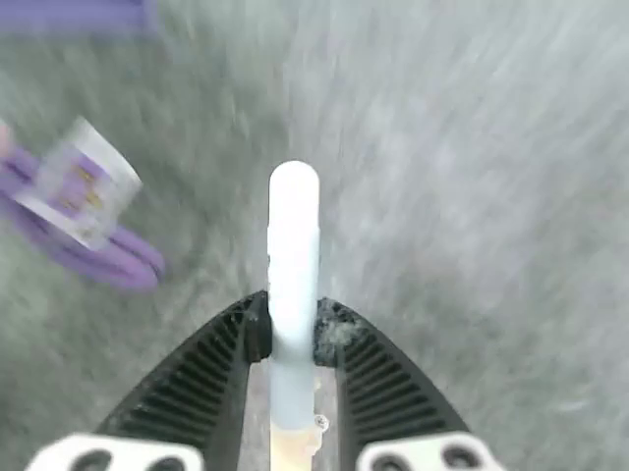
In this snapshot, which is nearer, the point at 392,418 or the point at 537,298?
the point at 392,418

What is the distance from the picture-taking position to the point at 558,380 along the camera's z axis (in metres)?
0.21

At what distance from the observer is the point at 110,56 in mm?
212

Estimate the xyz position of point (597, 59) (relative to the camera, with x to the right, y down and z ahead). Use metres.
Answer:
(0.142, -0.092, 0.230)

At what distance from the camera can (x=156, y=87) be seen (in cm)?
21.2

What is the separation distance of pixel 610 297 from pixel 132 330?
0.747 ft

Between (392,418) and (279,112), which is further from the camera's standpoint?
(279,112)

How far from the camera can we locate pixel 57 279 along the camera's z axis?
200 millimetres

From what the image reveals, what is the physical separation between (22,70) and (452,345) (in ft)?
0.79

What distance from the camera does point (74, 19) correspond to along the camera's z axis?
0.21m

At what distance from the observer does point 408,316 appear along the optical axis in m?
0.21

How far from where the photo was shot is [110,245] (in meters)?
0.20

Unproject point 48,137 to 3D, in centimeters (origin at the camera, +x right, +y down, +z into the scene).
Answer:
(-12.8, -4.6, 20.7)

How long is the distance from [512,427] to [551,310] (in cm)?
5.8

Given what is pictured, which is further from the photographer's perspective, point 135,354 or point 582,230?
point 582,230

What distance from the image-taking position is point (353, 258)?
21.0 cm

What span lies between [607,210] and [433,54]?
11.7cm

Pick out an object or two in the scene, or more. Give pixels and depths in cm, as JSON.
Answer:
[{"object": "white pen", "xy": [293, 255], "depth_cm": 11.2}, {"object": "purple strap", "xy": [93, 255], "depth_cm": 20.2}]
